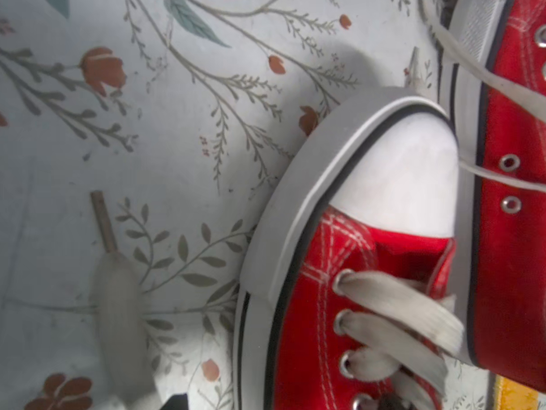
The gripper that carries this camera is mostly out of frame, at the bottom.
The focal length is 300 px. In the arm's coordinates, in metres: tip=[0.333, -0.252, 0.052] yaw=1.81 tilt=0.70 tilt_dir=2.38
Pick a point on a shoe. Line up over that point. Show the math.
Shoe: at (347, 321)
Going straight down, the gripper lands at: (263, 394)
Error right in the picture ≈ 0.028 m
Error up in the picture ≈ 0.022 m
Picture right, in the arm's axes = (cos(yaw), sin(yaw)) = (cos(1.81), sin(1.81)) = (-0.237, 0.972)
Picture up, in the arm's axes = (-sin(yaw), cos(yaw)) = (-0.972, -0.237)
Move = error right * picture right + error up * picture up = 0.028 * (-0.237, 0.972) + 0.022 * (-0.972, -0.237) = (-0.028, 0.022) m
Goal = tip + move = (0.333, -0.252) + (-0.028, 0.022) = (0.305, -0.230) m
Distance to move = sqrt((-0.028)^2 + 0.022^2) = 0.036 m
Lined up to begin with (within 0.02 m)? 0.036 >= 0.02, so no
